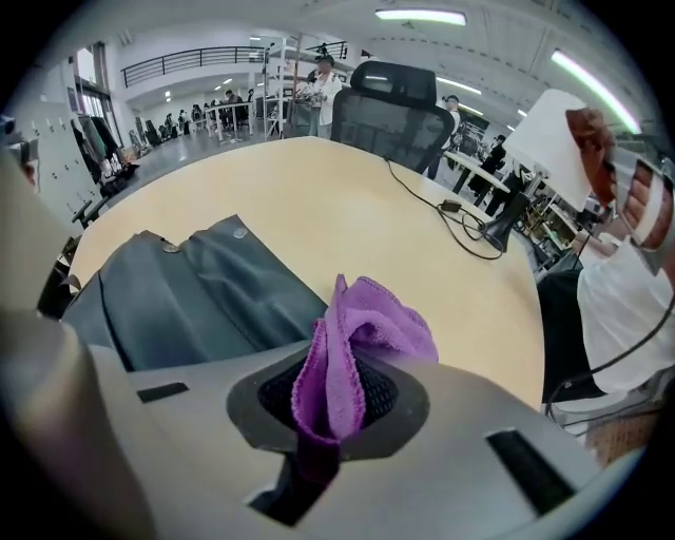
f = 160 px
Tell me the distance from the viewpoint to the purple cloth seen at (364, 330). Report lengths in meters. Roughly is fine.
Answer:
0.10 m
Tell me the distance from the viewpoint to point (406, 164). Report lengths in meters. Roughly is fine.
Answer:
0.56 m
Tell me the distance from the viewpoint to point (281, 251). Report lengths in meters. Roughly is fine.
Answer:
0.19 m
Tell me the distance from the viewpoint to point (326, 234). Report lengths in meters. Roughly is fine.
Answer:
0.22 m
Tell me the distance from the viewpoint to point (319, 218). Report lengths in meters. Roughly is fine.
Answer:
0.24 m
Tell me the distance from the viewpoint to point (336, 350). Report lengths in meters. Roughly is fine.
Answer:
0.08 m
